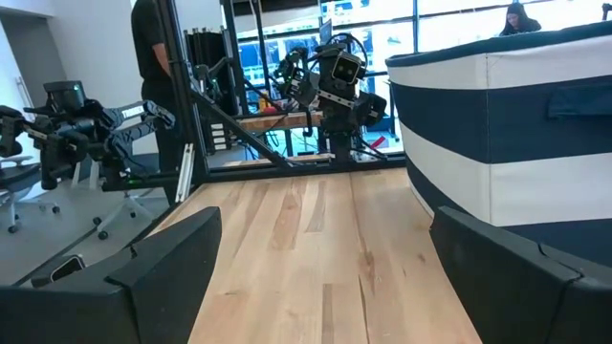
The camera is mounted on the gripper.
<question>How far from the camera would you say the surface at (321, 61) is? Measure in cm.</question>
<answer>62.4</answer>
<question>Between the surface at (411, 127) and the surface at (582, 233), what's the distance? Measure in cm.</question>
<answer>22.6</answer>
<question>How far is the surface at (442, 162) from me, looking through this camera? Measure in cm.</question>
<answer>38.6</answer>
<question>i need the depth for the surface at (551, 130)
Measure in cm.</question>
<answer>27.2</answer>
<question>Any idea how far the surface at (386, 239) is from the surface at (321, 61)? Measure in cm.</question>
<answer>37.2</answer>
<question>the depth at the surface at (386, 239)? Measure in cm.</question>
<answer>45.6</answer>
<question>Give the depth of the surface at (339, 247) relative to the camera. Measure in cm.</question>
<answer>45.0</answer>
